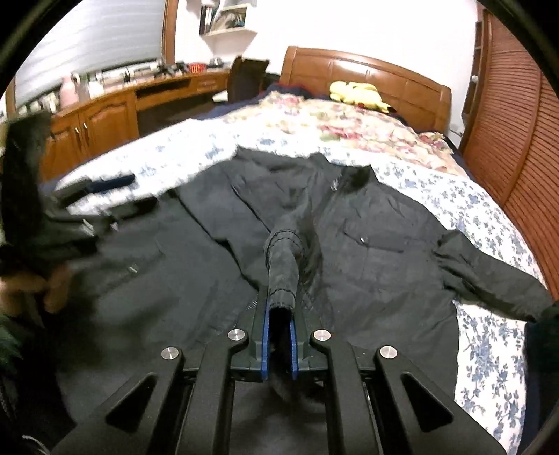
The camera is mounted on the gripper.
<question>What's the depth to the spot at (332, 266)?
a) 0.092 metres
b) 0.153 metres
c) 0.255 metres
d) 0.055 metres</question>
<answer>c</answer>
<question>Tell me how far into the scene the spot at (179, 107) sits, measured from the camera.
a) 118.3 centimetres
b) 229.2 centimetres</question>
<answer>a</answer>
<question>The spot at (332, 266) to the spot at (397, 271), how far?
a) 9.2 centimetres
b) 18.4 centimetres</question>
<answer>a</answer>
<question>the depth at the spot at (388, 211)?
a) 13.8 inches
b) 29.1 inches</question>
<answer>a</answer>
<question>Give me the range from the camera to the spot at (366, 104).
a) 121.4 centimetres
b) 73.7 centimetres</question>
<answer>a</answer>
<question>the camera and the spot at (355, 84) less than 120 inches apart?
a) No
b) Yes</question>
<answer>b</answer>
